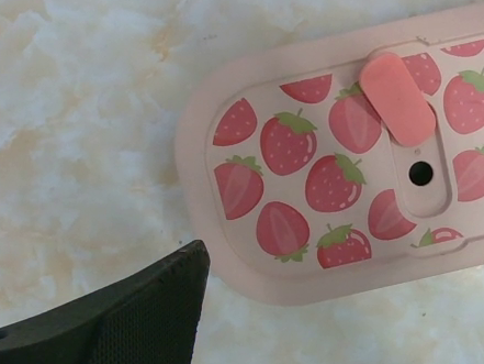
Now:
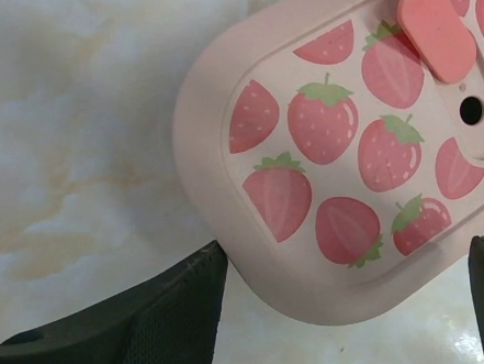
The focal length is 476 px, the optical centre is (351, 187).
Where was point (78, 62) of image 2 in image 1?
[279, 47]
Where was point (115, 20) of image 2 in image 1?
[310, 21]
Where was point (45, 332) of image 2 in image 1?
on the gripper
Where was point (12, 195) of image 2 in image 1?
hidden
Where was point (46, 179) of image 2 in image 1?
hidden
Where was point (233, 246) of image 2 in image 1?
moved
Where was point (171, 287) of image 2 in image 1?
on the gripper
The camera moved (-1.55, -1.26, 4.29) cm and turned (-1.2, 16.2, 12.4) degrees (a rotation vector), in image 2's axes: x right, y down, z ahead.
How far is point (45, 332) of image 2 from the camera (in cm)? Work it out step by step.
In image 1: it moves with the camera, so can't triangulate
Estimated depth ≈ 7.9 cm
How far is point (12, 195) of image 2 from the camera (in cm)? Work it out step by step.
In image 1: hidden, so can't triangulate
Estimated depth ≈ 16.2 cm
